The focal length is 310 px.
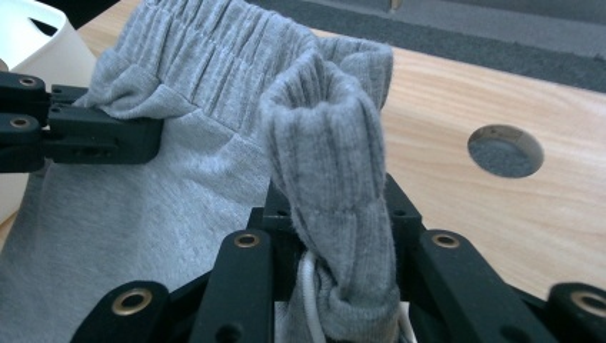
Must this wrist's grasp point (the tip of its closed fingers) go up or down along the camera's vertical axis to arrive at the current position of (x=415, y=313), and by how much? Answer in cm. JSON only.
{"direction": "down", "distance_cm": 2.7}

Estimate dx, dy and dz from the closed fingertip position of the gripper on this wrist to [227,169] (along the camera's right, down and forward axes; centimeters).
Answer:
(-3.6, -0.9, 0.0)

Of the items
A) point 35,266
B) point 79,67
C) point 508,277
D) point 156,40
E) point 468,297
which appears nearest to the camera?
point 468,297

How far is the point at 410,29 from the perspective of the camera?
4.153 feet

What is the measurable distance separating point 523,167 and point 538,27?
1293 mm

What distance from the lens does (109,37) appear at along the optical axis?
1.351 feet

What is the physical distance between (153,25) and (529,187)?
23.8 cm

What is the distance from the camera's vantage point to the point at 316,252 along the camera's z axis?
0.239 feet

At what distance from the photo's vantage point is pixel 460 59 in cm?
112.3

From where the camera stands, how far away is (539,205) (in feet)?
0.660

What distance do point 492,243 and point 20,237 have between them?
26.0 cm

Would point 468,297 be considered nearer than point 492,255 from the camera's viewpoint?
Yes

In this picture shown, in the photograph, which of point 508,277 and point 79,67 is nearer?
point 508,277

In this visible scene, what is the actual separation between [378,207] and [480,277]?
0.024 metres

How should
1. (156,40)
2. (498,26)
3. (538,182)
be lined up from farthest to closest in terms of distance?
(498,26)
(538,182)
(156,40)

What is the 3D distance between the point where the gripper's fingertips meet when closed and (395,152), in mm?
146

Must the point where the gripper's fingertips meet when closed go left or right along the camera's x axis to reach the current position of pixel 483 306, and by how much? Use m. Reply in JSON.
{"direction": "right", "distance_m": 0.022}

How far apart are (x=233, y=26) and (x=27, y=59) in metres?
0.210

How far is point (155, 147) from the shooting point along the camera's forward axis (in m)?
0.125

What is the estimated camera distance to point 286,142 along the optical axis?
2.41 inches

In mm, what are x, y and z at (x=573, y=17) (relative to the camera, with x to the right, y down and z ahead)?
(1012, -573, 1147)

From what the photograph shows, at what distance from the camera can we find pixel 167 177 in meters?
0.127

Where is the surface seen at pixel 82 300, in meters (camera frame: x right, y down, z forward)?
(-0.095, 0.056, 0.133)

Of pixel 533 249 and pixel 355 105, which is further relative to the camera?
pixel 533 249

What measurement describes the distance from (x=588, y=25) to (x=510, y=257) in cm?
142.0

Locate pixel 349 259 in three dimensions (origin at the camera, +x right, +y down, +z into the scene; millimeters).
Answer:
(11, 19, 68)

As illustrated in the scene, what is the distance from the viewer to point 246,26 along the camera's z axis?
0.108m
